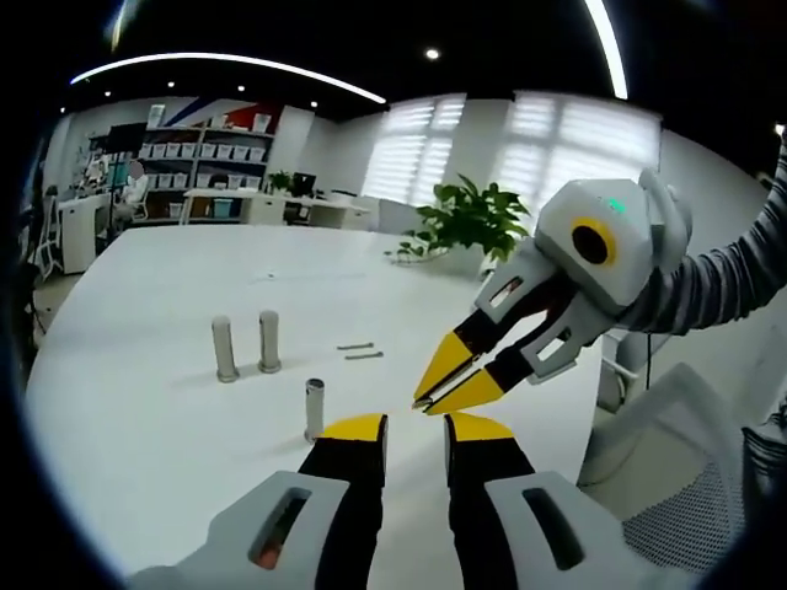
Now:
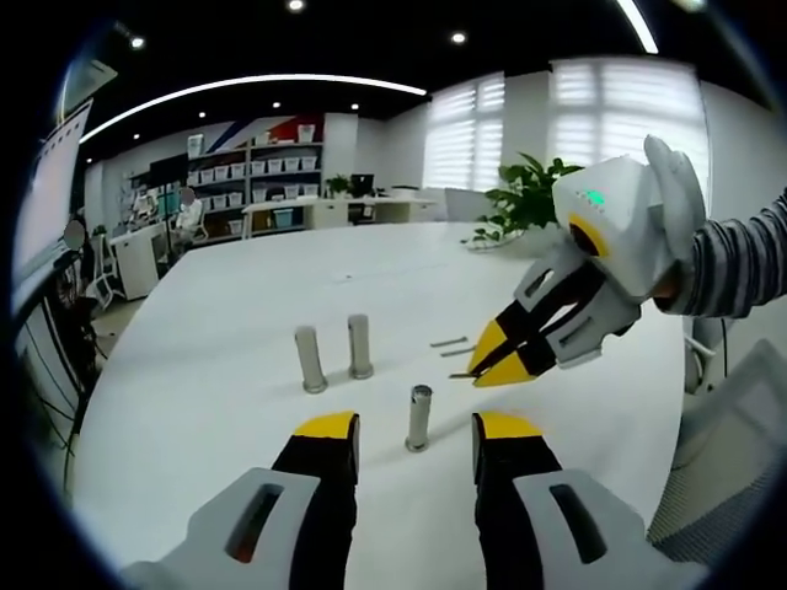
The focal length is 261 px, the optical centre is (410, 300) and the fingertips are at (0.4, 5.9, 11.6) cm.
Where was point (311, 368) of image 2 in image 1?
[225, 358]
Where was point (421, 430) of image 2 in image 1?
[317, 422]
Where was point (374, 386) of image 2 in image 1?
[281, 380]
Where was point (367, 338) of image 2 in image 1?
[276, 334]
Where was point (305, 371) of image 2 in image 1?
[219, 361]
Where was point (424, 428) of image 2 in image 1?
[320, 420]
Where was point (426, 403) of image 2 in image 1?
[319, 396]
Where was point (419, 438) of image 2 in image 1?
[316, 429]
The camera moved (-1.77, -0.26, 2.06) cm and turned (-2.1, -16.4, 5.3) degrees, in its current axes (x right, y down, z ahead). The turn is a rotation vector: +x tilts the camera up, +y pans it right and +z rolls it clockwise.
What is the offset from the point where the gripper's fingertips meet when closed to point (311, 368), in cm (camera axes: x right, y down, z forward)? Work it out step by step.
Same point in image 1: (225, 358)
Lens distortion: too large to triangulate
Depth ≈ 22.2 cm
Right of the camera ≈ -9.0 cm
Down from the camera ≈ 6.2 cm
From the fingertips = (right, down, depth) - fingertips = (-9.0, 6.2, 22.2) - (0.4, 5.9, 11.6) = (-9.4, 0.3, 10.6) cm
Between the fingers? no
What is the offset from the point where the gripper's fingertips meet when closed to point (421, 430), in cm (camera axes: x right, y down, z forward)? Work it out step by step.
Same point in image 1: (317, 422)
Lens distortion: too large to triangulate
Depth ≈ 17.4 cm
Right of the camera ≈ 0.8 cm
Down from the camera ≈ 9.5 cm
From the fingertips = (right, down, depth) - fingertips = (0.8, 9.5, 17.4) - (0.4, 5.9, 11.6) = (0.4, 3.6, 5.8) cm
Between the fingers? no
